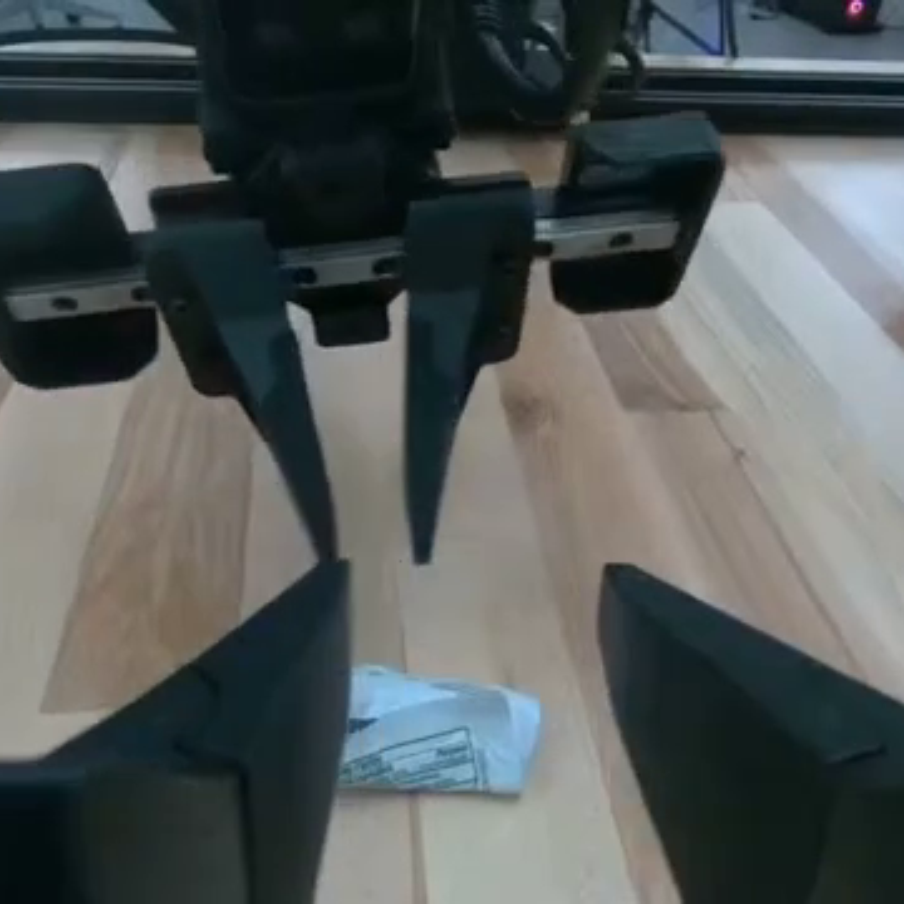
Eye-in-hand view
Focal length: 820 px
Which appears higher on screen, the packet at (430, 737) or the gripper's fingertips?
The gripper's fingertips.
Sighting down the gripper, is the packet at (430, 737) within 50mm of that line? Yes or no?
No
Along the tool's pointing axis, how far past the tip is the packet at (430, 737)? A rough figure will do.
6cm forward.
